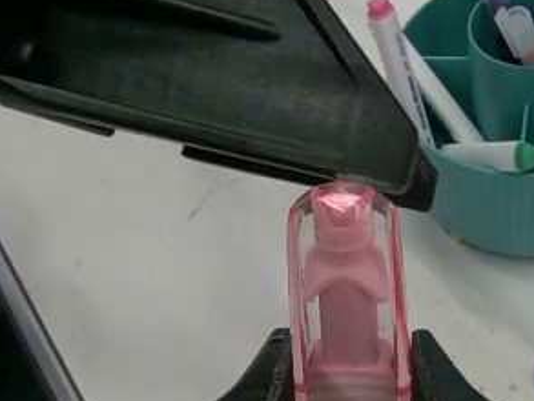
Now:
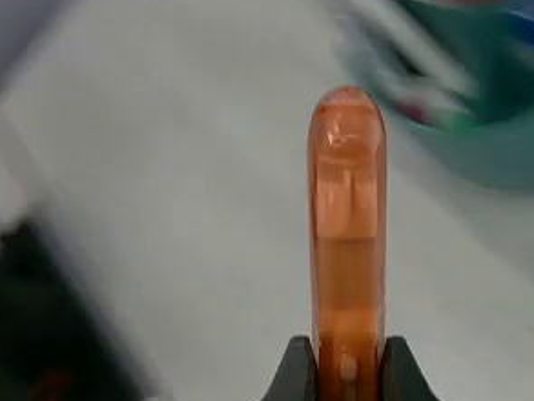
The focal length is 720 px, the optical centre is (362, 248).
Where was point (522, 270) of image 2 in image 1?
[499, 330]
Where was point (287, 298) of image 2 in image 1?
[249, 330]
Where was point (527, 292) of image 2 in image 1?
[504, 350]
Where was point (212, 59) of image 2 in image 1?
hidden
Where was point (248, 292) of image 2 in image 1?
[205, 320]
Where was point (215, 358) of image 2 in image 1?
[156, 382]
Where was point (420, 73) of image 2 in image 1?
[450, 125]
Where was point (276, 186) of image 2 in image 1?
[250, 224]
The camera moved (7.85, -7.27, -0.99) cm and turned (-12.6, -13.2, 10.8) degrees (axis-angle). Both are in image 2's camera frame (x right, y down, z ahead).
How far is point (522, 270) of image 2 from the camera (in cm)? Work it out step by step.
Match in image 1: (499, 330)
Lens distortion: small
With the camera's turn undone = (499, 330) rotated by (12.6, 13.2, -10.8) degrees = (681, 125)
Shift in x = 681 - 522 = 159 px
Pixels from centre = 681 - 362 = 319 px
Depth = (focal length * move right - pixels from centre * move ahead) / shift = (720 * 7.85 - 319 * (-0.99)) / 159 = (5652 - (-315.81)) / 159 = 5967.81 / 159 = 37.5 cm
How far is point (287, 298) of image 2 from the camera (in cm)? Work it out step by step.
Match in image 1: (249, 330)
Lens distortion: small
With the camera's turn undone = (249, 330) rotated by (12.6, 13.2, -10.8) degrees = (418, 175)
Shift in x = 418 - 287 = 131 px
Pixels from centre = 418 - 362 = 56 px
Depth = (focal length * move right - pixels from centre * move ahead) / shift = (720 * 7.85 - 56 * (-0.99)) / 131 = (5652 - (-55.44)) / 131 = 5707.44 / 131 = 43.6 cm
